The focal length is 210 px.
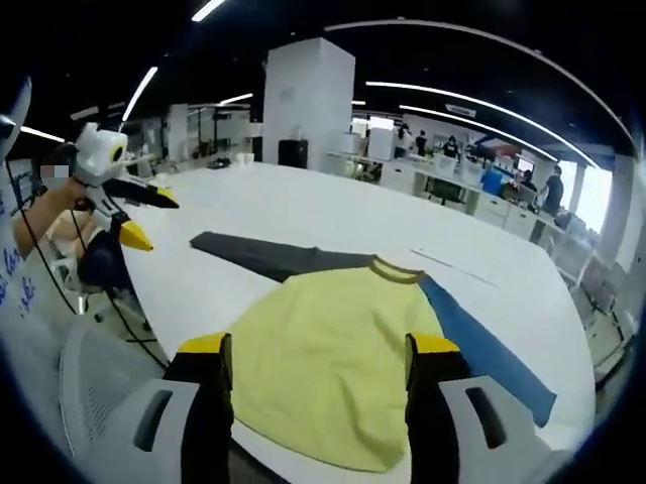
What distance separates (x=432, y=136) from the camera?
202.11 inches

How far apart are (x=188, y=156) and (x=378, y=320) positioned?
6.078m

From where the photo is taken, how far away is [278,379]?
9.14 inches

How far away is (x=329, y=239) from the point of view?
573 millimetres

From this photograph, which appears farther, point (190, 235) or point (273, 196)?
point (273, 196)

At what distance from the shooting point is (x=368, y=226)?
666 mm

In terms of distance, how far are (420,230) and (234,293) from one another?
0.604 meters

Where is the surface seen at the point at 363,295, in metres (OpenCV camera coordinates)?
(0.085, 0.100, 0.387)

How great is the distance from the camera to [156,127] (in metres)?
3.649

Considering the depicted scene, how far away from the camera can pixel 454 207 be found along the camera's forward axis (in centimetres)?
274.5

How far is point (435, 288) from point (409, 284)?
6.3 cm

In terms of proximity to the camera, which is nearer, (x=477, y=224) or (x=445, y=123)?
(x=477, y=224)

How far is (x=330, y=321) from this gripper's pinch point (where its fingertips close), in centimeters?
21.6

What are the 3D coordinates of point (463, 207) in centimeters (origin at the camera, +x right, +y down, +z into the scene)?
(212.7, -52.0, 258.0)

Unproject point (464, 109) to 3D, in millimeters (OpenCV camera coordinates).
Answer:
(3919, -3580, 3876)

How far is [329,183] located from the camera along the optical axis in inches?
43.64

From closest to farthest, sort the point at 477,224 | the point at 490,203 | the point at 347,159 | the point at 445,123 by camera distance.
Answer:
the point at 477,224 < the point at 490,203 < the point at 347,159 < the point at 445,123

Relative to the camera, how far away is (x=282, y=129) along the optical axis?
2832mm

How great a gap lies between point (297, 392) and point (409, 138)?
4824mm

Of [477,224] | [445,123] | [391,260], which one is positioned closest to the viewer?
[391,260]

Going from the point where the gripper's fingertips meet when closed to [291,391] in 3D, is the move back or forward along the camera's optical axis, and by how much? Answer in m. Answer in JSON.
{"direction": "forward", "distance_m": 0.091}

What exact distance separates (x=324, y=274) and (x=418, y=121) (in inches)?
265.73

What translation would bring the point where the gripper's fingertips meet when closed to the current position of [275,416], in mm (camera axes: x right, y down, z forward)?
(-62, 150, 58)

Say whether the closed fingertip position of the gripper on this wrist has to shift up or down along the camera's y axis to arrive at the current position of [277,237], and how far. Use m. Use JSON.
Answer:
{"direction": "up", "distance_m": 0.069}

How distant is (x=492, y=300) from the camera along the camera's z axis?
36.9 centimetres

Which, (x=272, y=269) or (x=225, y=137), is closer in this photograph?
(x=272, y=269)

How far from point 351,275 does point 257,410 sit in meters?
0.316
